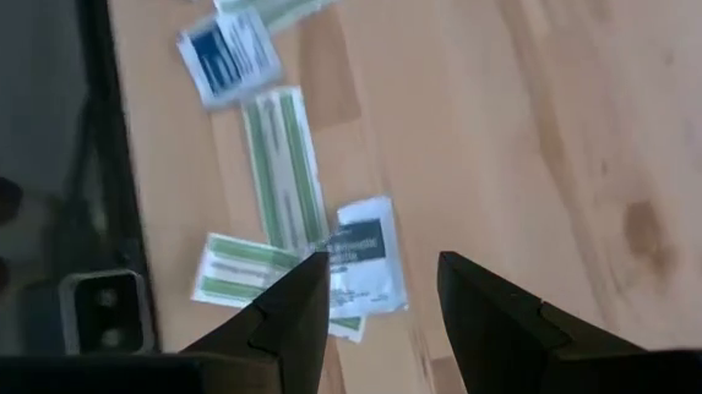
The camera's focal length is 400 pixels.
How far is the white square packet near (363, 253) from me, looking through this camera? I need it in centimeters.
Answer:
20.2 centimeters
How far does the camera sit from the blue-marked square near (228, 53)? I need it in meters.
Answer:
0.224 meters
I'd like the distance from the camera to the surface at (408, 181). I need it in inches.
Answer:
8.0 inches
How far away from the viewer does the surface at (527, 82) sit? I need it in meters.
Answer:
0.200 meters
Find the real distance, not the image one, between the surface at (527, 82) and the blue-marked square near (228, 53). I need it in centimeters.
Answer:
16.2 centimeters
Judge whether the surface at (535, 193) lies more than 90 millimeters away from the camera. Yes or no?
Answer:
Yes
